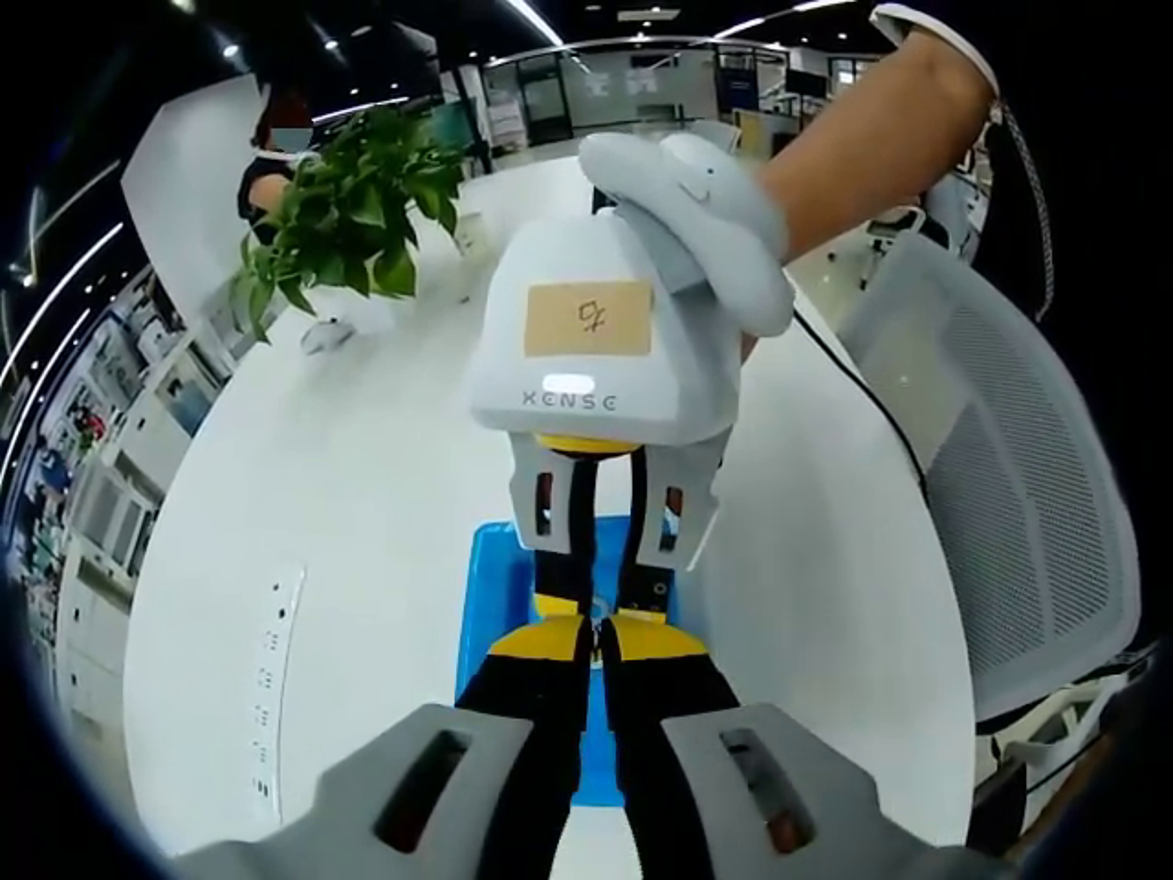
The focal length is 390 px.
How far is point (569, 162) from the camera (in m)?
1.199
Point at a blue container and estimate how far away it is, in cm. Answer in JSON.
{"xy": [499, 600], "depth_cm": 23.7}
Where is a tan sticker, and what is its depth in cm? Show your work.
Pixel: (592, 316)
Edges: (526, 319), (649, 317)
Size in pixels = √((649 - 526)² + (319 - 317)²) = 123 px
True size ≈ 2.5 cm
Distance = focal length · true size / size in pixels = 390 · 2.5 / 123 = 7.9 cm
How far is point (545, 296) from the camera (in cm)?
7.5
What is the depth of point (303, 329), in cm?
65.2
